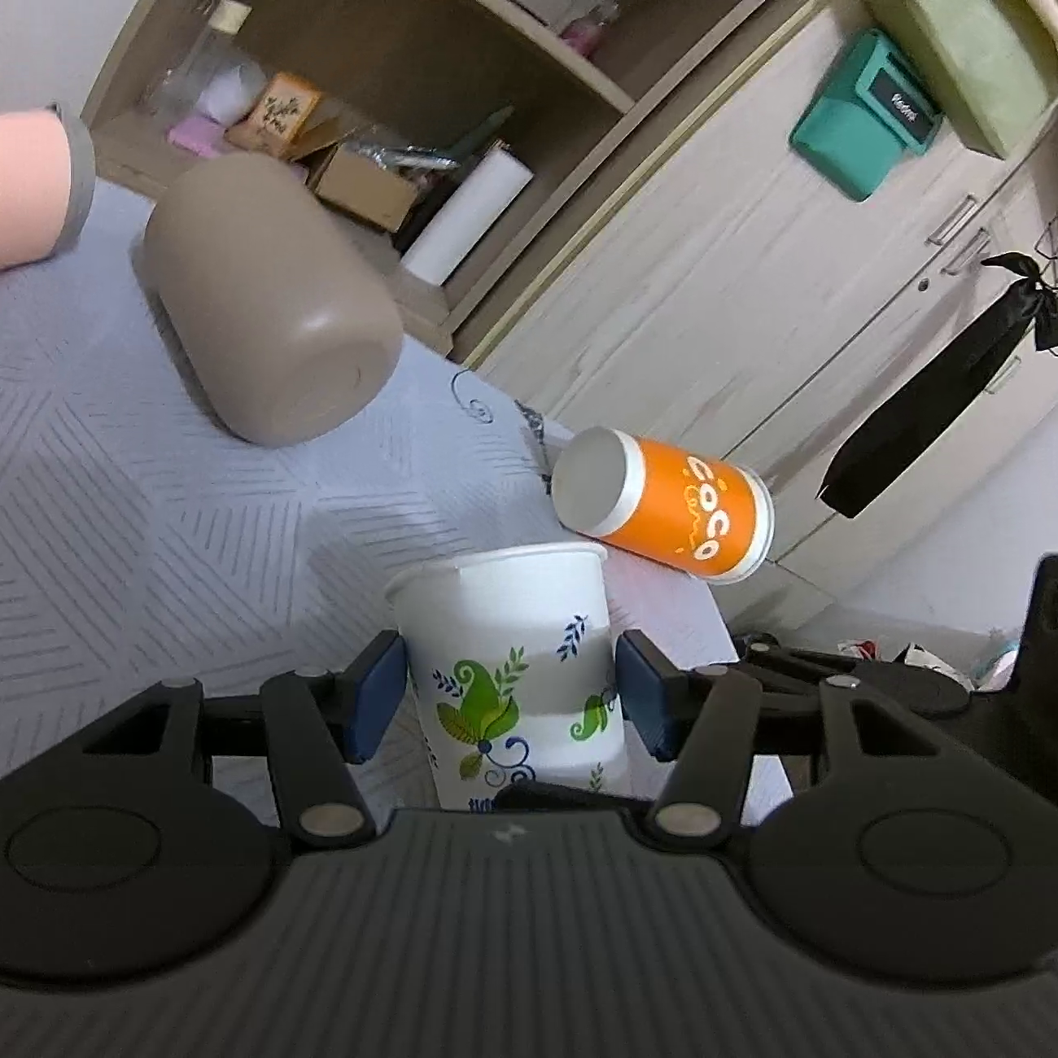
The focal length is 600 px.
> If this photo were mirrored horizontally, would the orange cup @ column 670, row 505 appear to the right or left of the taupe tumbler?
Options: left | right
left
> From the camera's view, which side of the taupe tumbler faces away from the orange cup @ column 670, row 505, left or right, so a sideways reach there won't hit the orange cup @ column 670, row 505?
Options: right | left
left
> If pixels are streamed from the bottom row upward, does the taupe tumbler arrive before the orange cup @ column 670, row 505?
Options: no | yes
no
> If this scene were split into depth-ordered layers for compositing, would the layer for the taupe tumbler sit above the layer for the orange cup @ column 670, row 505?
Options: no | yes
yes
